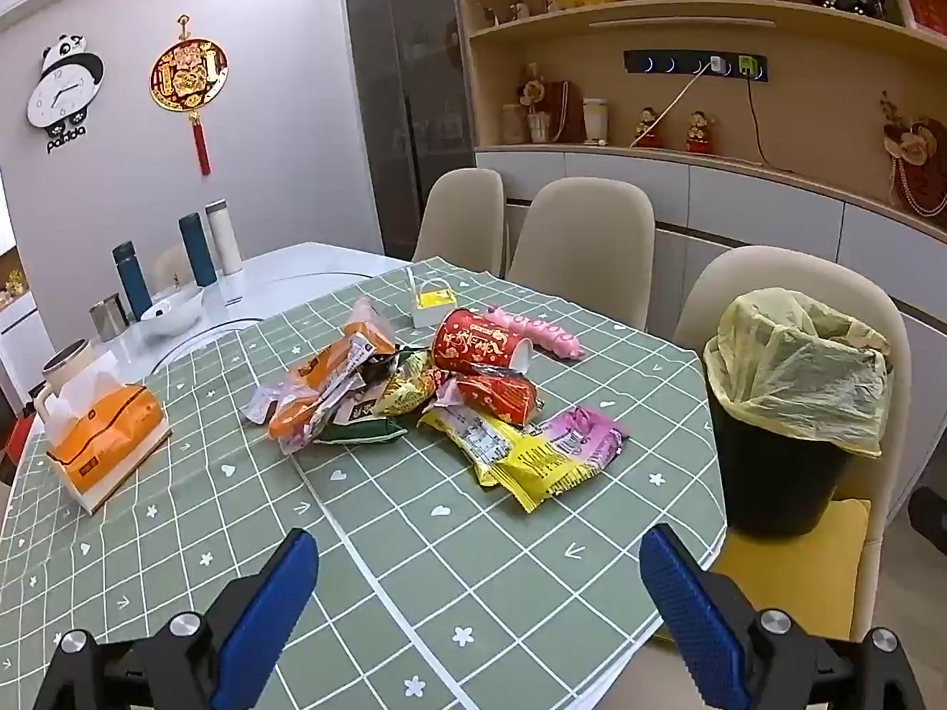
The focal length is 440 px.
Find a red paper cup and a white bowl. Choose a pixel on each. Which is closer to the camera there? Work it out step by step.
Red paper cup: pixel (467, 340), depth ≈ 43.5 cm
White bowl: pixel (172, 314), depth ≈ 72.2 cm
Compare the depths: 43.5 < 72.2
Closer: red paper cup
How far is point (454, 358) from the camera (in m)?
0.442
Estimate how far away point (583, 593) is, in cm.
27.2
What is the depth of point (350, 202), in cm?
206.6
